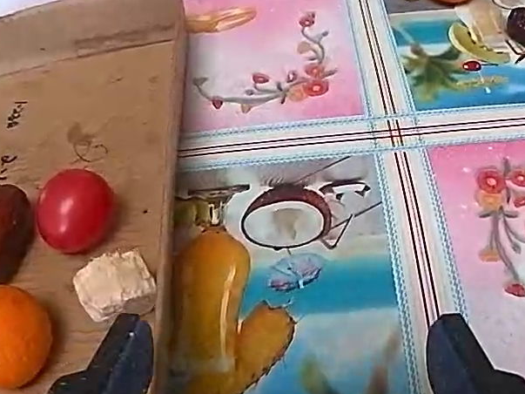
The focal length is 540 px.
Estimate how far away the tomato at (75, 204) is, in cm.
20.1
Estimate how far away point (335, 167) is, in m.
0.217
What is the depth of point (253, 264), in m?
0.191
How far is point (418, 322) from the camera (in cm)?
16.8
